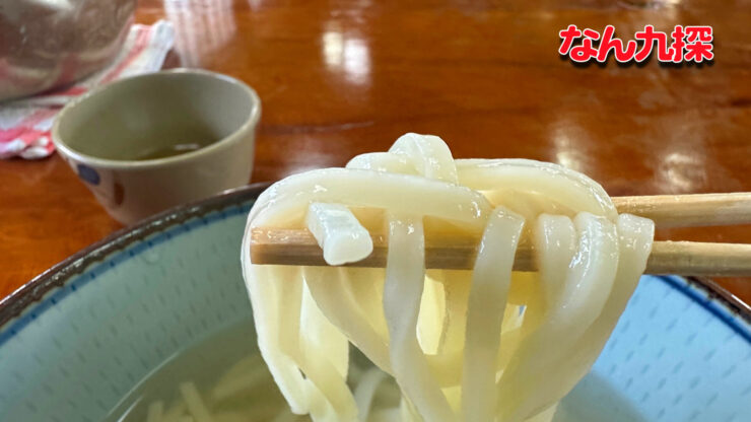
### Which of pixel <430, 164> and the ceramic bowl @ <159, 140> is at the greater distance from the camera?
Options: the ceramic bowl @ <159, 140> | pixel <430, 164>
the ceramic bowl @ <159, 140>

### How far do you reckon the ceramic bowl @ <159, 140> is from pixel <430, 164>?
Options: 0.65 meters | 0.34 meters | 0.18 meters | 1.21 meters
0.18 meters

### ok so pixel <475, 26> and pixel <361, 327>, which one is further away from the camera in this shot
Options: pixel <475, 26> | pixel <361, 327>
pixel <475, 26>

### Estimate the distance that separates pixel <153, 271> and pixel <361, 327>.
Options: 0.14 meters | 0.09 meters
0.09 meters

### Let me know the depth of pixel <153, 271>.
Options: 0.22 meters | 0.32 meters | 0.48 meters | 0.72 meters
0.32 meters

